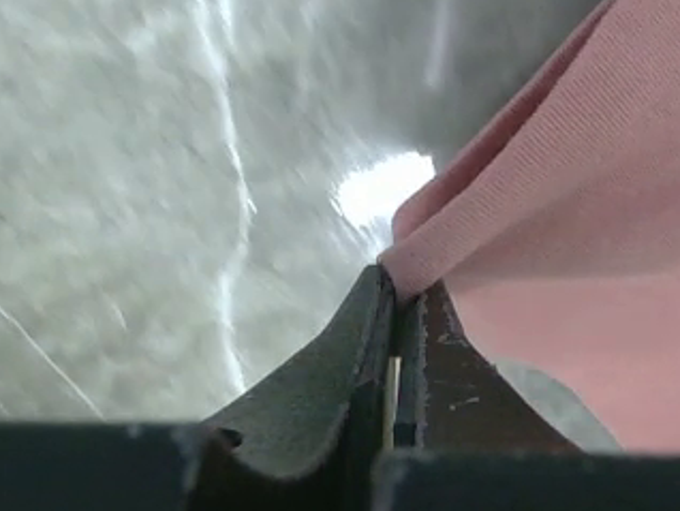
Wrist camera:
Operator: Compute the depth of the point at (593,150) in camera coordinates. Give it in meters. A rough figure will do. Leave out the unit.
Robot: 0.14
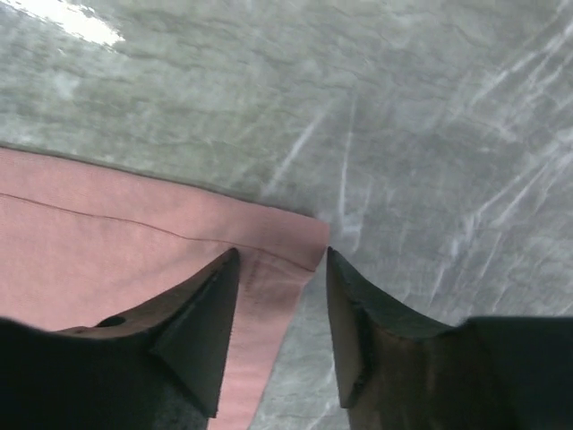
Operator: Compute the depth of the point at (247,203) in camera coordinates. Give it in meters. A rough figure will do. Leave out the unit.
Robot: 0.14
